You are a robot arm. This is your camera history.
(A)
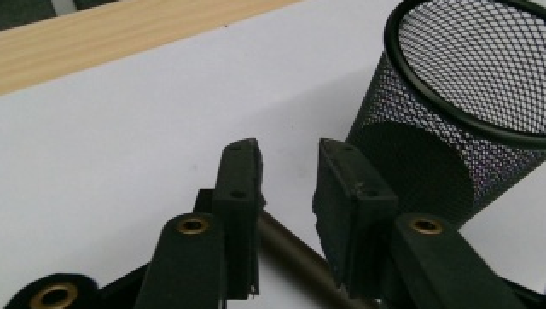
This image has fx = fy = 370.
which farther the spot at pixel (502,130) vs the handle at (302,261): the handle at (302,261)
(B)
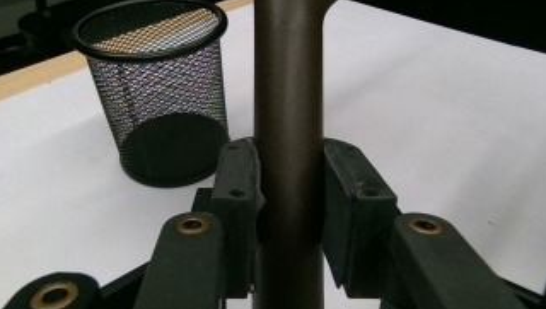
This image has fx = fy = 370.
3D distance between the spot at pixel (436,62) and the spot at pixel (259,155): 14 inches
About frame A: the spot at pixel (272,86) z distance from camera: 10 inches
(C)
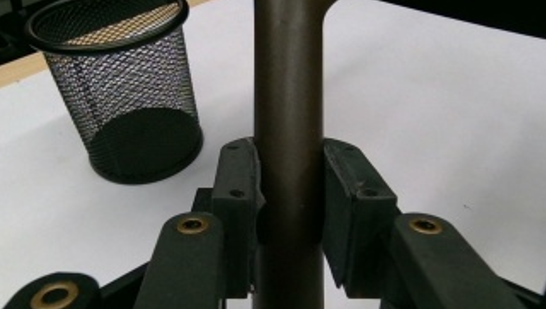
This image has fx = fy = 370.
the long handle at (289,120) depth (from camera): 3 inches
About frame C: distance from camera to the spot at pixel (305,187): 3 inches
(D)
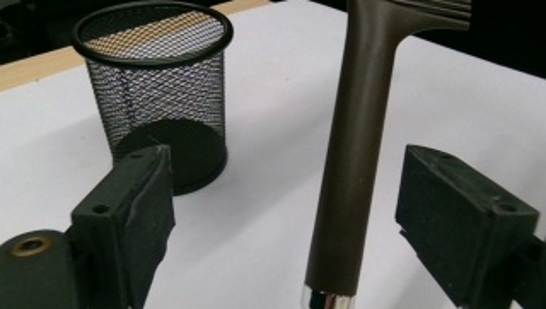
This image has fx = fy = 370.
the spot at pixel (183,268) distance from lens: 8 inches
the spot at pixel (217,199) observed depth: 10 inches
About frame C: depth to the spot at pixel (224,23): 17 inches
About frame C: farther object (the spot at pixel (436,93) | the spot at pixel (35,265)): the spot at pixel (436,93)
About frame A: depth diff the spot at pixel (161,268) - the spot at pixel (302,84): -8 inches
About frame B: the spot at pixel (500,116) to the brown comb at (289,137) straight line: 12 inches
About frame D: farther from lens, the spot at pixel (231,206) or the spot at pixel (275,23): the spot at pixel (275,23)
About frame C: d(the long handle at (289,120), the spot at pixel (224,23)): 15 inches
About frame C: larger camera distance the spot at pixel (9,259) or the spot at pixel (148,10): the spot at pixel (148,10)
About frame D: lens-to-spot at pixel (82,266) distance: 3 inches
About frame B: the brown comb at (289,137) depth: 3 inches
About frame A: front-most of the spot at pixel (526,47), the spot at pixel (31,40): the spot at pixel (526,47)
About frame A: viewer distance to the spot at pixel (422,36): 7 inches
